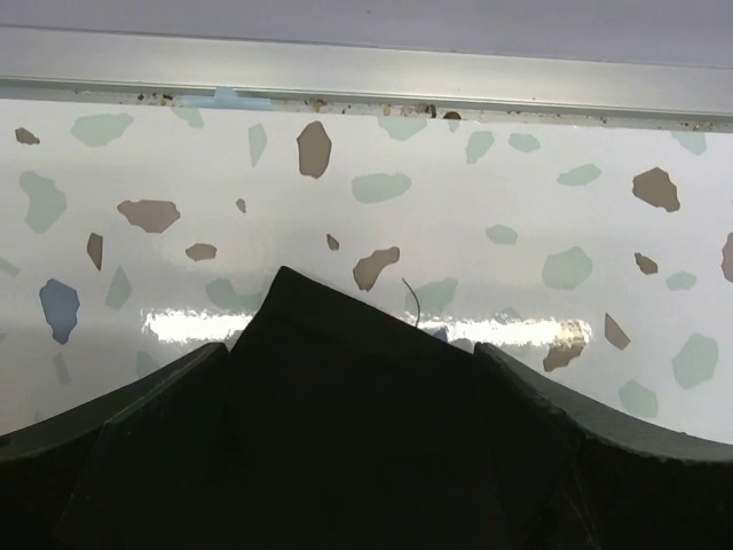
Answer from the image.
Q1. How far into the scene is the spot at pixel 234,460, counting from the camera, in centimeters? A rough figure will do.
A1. From the lens, the spot at pixel 234,460 is about 15 cm away.

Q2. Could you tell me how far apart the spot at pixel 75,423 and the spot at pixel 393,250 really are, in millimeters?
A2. A string stretched from the spot at pixel 75,423 to the spot at pixel 393,250 would measure 105 mm.

